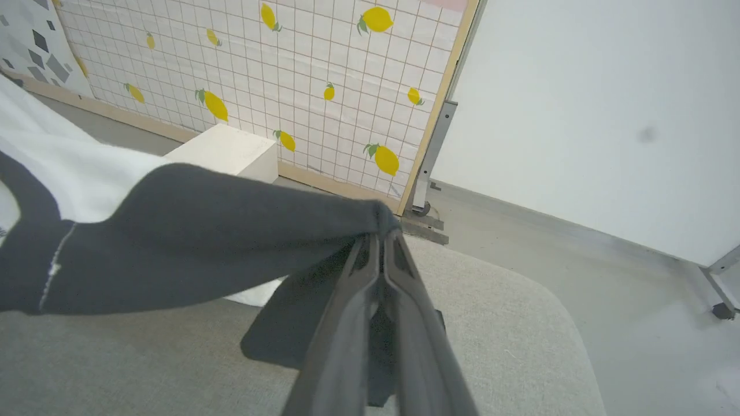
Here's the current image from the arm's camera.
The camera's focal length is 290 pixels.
I want to know how far the point at x=130, y=27 is from the camera. Give it in m. Digits only. 0.800
distance camera the point at x=189, y=126
Give it in m. Digits only. 0.979
Is it the case that the point at x=329, y=37 lies farther from the camera than the point at x=88, y=62? No.
